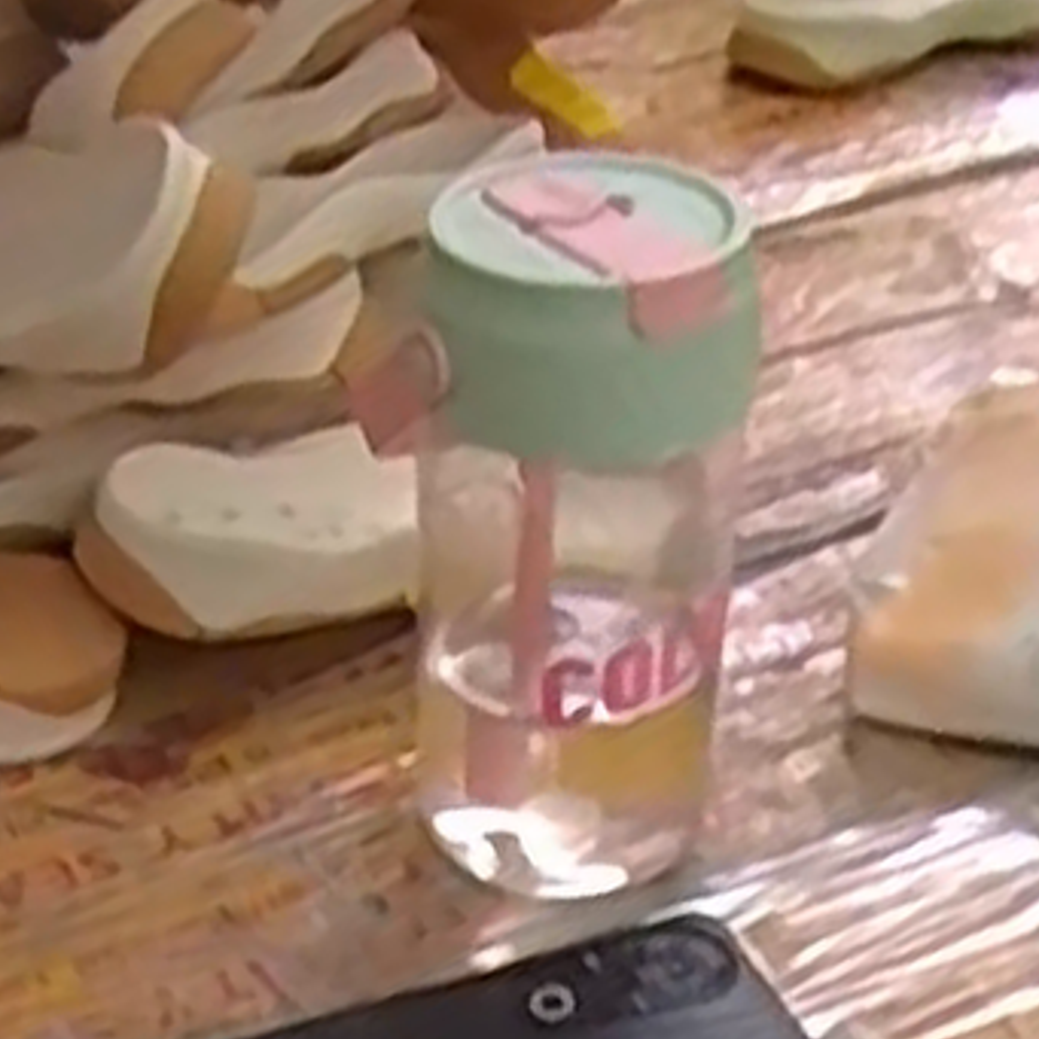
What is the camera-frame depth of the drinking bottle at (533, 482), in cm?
57.3
